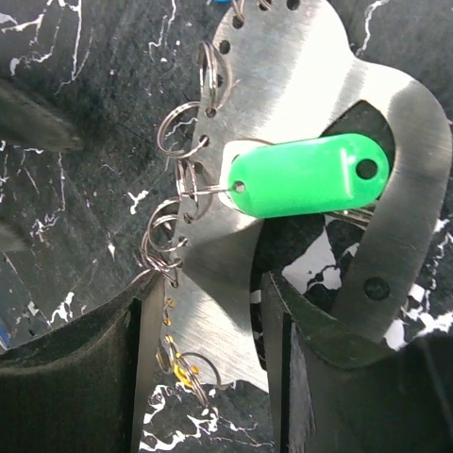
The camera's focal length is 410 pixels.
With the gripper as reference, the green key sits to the right.
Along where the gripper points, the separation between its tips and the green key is 0.7 cm.
